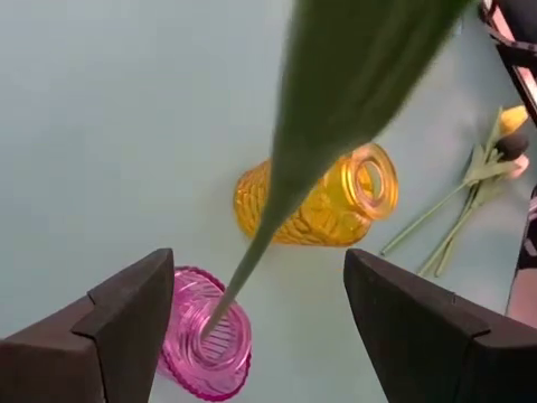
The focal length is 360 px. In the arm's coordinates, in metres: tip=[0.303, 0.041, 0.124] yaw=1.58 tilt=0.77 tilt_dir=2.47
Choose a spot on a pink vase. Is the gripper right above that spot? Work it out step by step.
Pink vase: pixel (204, 347)
Where the gripper would land: (130, 278)
Offset right in the image ~ 0.016 m
Offset up in the image ~ -0.033 m
Image right, in the arm's axes = (cos(yaw), sin(yaw)) = (cos(1.58), sin(1.58)) = (-0.009, 1.000)
Image up, in the arm's axes = (-sin(yaw), cos(yaw)) = (-1.000, -0.009)
Move = offset right * image right + offset up * image up = 0.016 * (-0.009, 1.000) + (-0.033) * (-1.000, -0.009) = (0.033, 0.016) m
New position = tip + move = (0.303, 0.041) + (0.033, 0.016) = (0.336, 0.057) m
Length of the move = sqrt(0.033**2 + 0.016**2) = 0.037 m
Lined up (within 0.02 m)? 0.037 >= 0.02, so no
